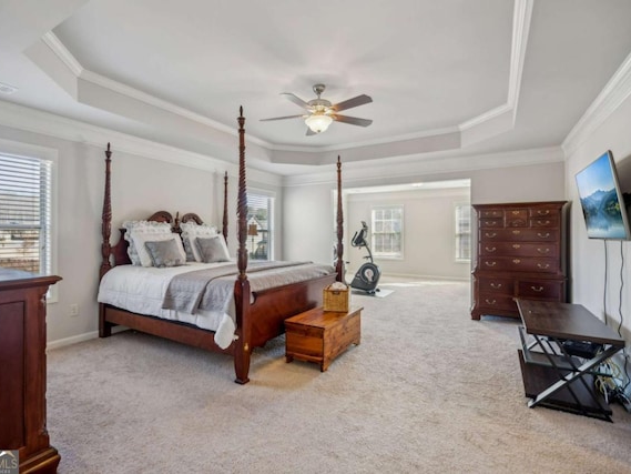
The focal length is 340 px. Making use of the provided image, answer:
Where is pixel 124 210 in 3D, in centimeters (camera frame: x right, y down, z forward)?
(-244, -34, 429)

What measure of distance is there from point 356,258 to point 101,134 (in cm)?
734

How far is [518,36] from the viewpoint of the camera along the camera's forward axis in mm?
2557

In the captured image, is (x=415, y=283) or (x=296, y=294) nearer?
(x=296, y=294)

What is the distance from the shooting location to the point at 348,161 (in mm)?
5949

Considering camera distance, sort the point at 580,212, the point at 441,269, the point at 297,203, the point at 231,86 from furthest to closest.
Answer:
the point at 441,269
the point at 297,203
the point at 580,212
the point at 231,86

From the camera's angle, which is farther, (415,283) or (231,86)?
(415,283)

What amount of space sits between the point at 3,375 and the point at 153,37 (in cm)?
242

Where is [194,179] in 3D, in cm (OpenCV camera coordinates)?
(-190, -90, 528)

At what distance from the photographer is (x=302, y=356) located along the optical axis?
313 cm

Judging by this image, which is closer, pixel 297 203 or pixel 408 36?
pixel 408 36

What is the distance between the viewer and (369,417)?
2.32 m

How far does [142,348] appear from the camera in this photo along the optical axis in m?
3.61

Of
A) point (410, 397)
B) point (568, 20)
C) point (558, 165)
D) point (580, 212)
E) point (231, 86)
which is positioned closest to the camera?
point (568, 20)

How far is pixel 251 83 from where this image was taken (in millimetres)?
3429

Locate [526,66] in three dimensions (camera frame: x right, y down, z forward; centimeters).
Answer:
(156, -127, 261)

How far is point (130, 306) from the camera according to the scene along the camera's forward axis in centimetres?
355

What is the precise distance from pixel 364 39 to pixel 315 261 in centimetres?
482

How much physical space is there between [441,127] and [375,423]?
4154 millimetres

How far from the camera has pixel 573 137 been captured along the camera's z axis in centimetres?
432

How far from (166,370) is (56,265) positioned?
180 cm

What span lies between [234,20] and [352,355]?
121 inches

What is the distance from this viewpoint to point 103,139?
4026mm
